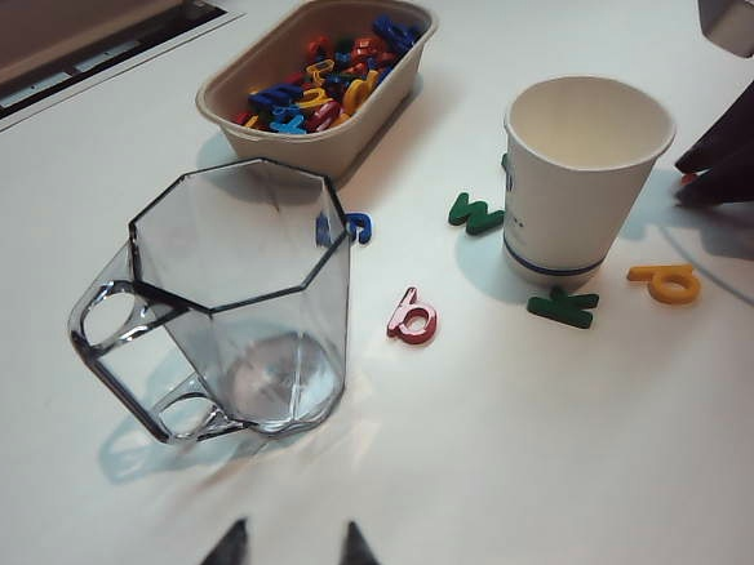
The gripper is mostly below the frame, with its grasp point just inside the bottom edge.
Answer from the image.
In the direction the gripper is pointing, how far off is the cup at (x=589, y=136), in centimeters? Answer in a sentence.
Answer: In the pointing direction, the distance still to close between the jaws and the cup at (x=589, y=136) is 24.2 cm.
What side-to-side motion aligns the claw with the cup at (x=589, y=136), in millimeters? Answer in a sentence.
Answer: The side-to-side move that centers the gripper on the cup at (x=589, y=136) is 128 mm right.
